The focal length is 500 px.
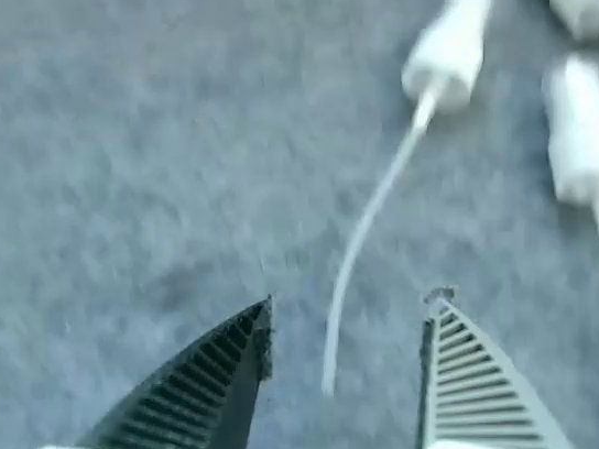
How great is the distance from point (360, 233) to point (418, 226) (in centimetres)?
1.9

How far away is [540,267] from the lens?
5.95 inches

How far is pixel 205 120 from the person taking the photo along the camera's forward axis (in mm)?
187

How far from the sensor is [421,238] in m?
0.160

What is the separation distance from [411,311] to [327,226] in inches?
1.51

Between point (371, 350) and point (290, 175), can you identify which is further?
point (290, 175)

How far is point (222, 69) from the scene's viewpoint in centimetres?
19.5

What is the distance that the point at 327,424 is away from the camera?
0.144 meters

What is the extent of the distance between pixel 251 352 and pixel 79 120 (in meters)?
0.128

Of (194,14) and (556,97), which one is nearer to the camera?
(556,97)

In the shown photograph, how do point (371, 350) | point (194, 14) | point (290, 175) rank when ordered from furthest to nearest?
point (194, 14)
point (290, 175)
point (371, 350)

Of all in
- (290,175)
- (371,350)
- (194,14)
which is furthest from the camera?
(194,14)

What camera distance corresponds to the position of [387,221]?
0.163m

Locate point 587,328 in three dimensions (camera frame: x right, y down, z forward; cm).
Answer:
(8.1, 2.9, 14.2)

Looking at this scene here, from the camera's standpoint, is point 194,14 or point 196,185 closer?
point 196,185

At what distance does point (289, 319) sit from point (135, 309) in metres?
0.052

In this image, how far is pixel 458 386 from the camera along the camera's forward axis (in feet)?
0.313

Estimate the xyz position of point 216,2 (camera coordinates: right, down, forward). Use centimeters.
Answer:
(-3.4, -9.2, 20.8)

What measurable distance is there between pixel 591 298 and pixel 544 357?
0.072 feet

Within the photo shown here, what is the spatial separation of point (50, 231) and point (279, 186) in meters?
0.086

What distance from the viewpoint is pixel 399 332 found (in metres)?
0.150

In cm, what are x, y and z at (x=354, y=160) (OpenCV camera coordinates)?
(1.9, -2.2, 17.2)

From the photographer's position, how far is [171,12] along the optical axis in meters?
0.210
